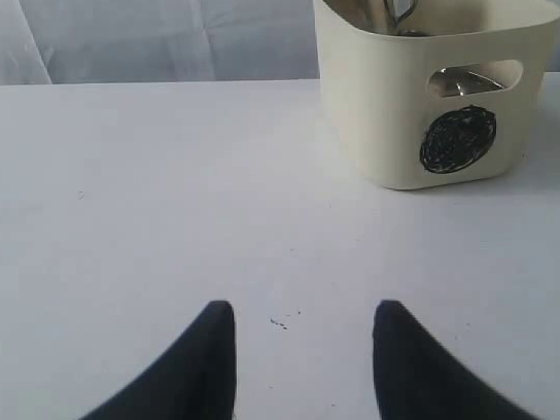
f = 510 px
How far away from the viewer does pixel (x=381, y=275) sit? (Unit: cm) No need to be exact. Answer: 37 cm
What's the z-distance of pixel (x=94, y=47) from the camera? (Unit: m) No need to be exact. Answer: 0.78 m
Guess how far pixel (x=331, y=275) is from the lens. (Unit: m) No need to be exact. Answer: 0.37 m
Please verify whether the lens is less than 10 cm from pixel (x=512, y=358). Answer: no
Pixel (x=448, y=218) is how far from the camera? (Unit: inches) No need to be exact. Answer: 16 in
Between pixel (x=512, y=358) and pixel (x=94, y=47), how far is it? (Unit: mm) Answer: 723 mm
